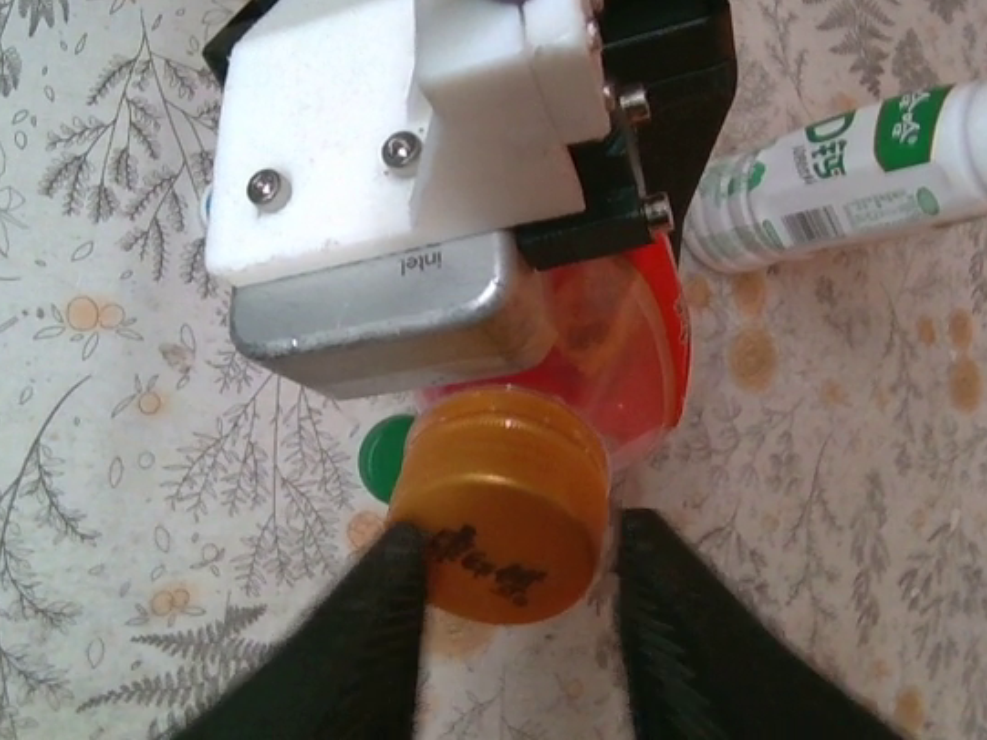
Q1. Considering only the orange cap at (502, 476) and the white bottle at (945, 155), is the white bottle at (945, 155) in the foreground or the background?
a. the foreground b. the background
A1. b

Q2. If the frame were rotated by one half-turn, where would the orange cap at (502, 476) sit relative to the white bottle at (945, 155), right or left?
a. left b. right
A2. b

Q3. From the viewpoint of someone facing the lens, which side is the green cap at (382, 452) on when compared to the white bottle at (945, 155), right or left?
a. left b. right
A3. b

Q4. If this image loads line by line from the bottom up, which of the white bottle at (945, 155) or the green cap at (382, 452) appears on screen first?
a. the white bottle b. the green cap
A4. b

Q5. Lowering the maximum range of a depth filter until one of the orange cap at (502, 476) or the white bottle at (945, 155) is dropped, which goes first?
a. the white bottle b. the orange cap
A5. a

